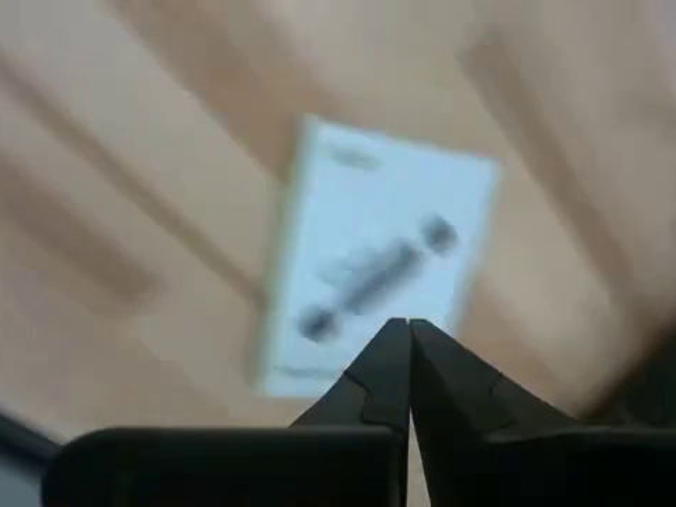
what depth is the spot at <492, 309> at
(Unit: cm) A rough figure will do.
Around 24 cm.
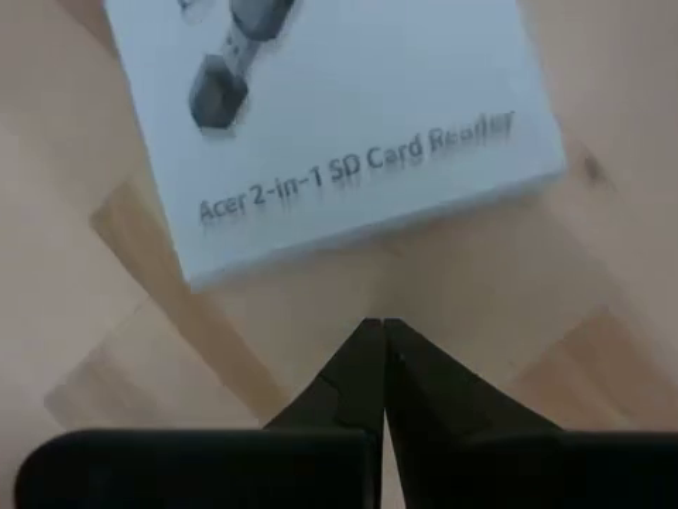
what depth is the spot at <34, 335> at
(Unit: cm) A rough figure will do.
Around 12 cm.
